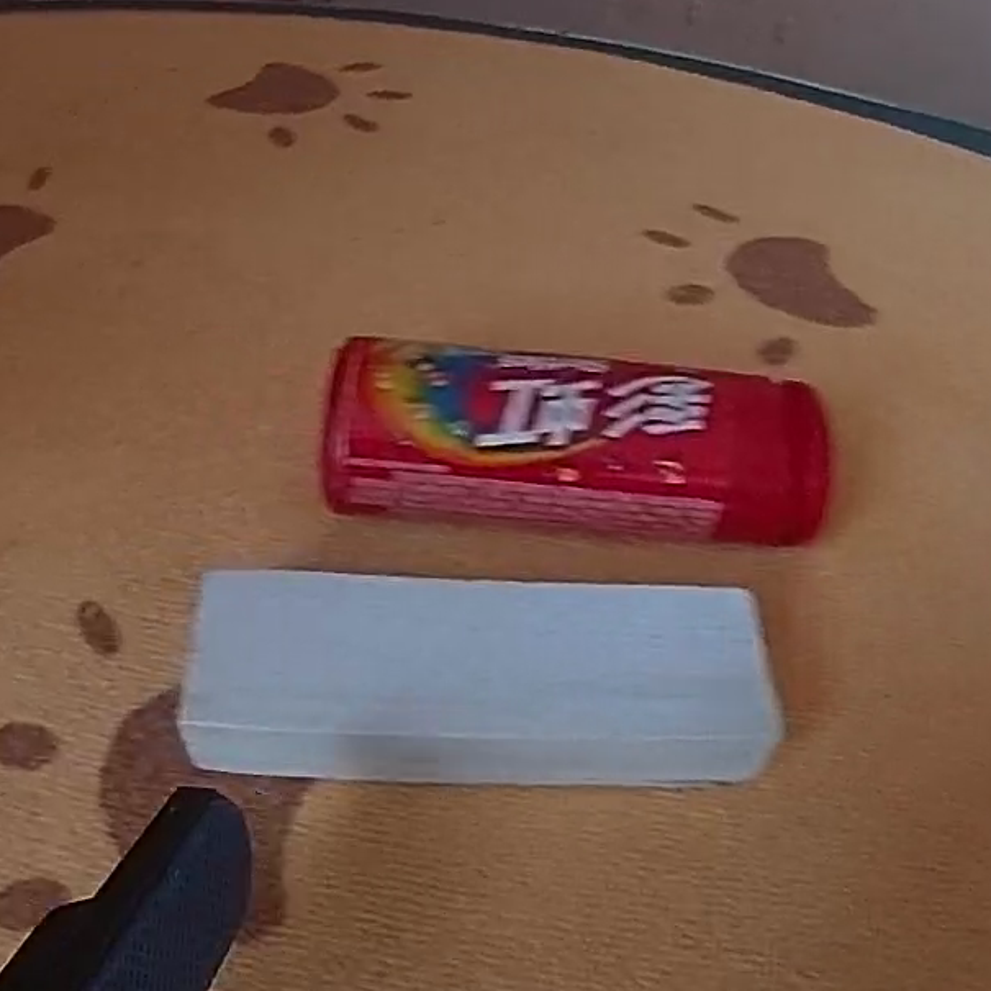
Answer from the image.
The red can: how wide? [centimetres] approximately 3.0 centimetres
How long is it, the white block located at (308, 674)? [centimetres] approximately 9.0 centimetres
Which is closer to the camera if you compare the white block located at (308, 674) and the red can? the white block
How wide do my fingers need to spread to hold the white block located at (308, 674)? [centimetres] approximately 3.1 centimetres
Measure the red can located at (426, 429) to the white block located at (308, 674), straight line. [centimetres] approximately 4.6 centimetres
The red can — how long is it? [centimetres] approximately 8.9 centimetres
